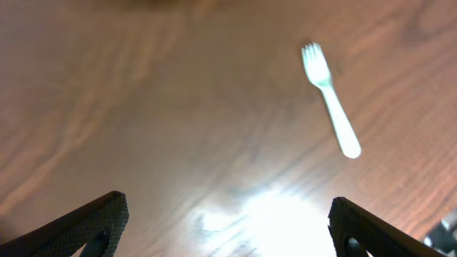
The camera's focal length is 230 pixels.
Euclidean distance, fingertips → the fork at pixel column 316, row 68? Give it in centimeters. The fork at pixel column 316, row 68 is 26.2 cm away.
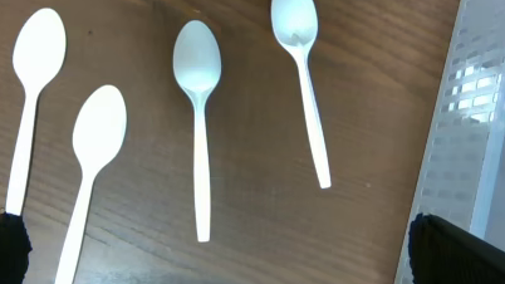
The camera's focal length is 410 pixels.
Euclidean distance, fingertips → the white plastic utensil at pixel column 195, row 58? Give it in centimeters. The white plastic utensil at pixel column 195, row 58 is 23.0 cm away.
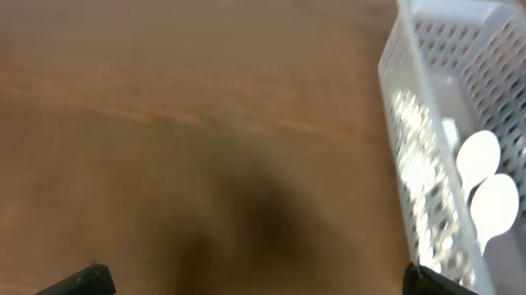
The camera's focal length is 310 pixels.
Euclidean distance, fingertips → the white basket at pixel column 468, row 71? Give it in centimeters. The white basket at pixel column 468, row 71 is 40.8 cm away.
